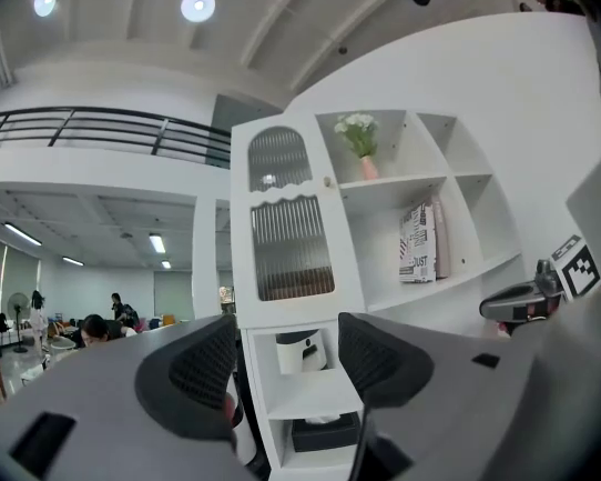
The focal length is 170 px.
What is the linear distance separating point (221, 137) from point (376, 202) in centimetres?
268.6

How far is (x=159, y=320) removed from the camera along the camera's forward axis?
13.543 ft

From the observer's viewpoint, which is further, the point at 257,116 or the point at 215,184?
the point at 257,116

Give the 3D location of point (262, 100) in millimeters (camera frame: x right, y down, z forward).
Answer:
(-736, -2881, 2752)

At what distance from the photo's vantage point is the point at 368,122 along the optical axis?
46.4cm

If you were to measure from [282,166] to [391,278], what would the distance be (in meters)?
0.567

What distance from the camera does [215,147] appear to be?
2079mm

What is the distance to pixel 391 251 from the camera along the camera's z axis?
2.071 ft

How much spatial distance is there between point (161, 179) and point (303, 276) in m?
1.867

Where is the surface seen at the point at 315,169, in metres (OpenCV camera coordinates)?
(0.043, -0.194, 0.435)

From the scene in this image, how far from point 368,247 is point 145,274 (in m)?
6.458

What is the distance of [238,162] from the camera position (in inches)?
18.11

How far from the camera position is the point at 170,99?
166.8cm

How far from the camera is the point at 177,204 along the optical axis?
6.413 feet

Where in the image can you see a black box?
(323, 431)

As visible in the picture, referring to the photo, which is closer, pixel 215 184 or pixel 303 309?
pixel 303 309

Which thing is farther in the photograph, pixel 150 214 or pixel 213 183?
pixel 150 214

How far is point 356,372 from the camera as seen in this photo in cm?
7.0
